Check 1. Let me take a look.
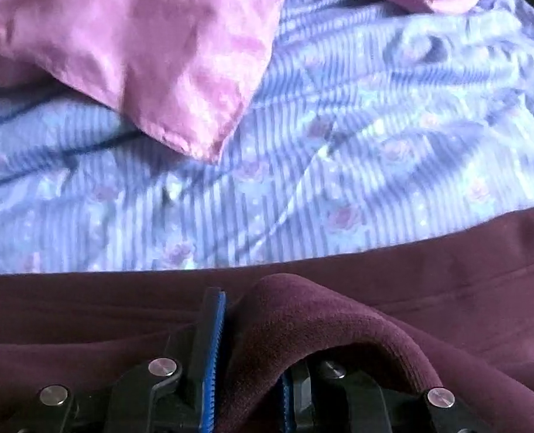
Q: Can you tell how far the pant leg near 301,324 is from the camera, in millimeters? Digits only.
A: 84
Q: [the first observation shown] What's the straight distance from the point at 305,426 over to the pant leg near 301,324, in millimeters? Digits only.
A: 25
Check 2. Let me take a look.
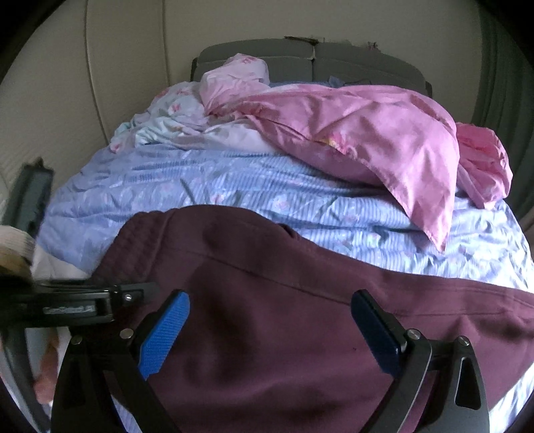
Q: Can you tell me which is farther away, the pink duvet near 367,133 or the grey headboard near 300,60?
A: grey headboard
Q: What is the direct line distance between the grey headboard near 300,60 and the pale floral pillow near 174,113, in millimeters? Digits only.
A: 1039
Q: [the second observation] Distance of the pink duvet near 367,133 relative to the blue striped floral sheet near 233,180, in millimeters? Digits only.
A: 240
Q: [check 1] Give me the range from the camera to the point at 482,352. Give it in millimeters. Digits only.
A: 162
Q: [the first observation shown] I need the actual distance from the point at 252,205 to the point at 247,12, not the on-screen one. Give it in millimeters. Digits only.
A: 143
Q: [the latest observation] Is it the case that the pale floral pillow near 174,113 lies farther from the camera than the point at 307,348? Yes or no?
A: Yes.
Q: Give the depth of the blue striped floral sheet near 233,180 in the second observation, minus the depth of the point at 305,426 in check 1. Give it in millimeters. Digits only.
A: 262
